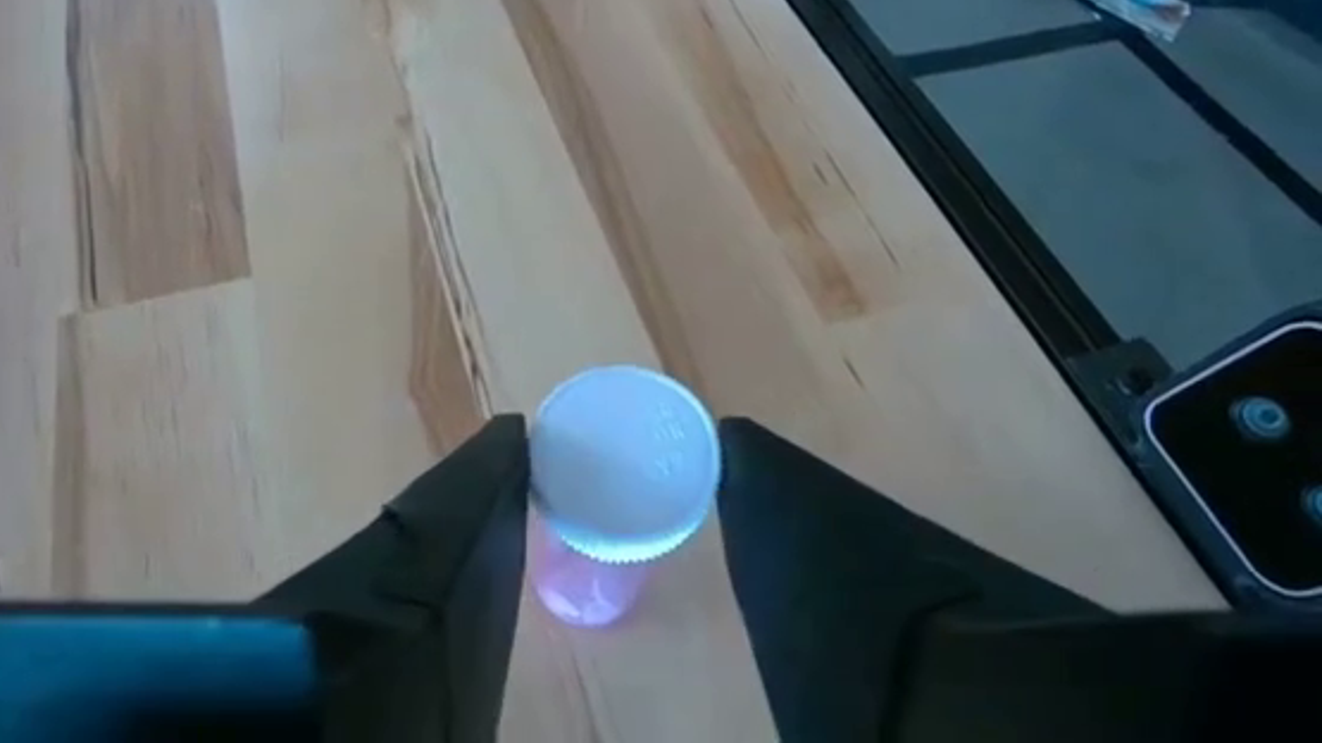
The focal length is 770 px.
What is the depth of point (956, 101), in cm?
146.2
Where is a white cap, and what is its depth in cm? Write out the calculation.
Position in the image: (625, 434)
Edges: (625, 367), (625, 560)
Size in pixels = 560 - 367 = 193 px
True size ≈ 2.6 cm
Depth = focal length * true size / size in pixels = 770 * 2.6 / 193 = 10.4 cm
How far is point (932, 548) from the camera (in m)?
0.068
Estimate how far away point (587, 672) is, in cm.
14.5
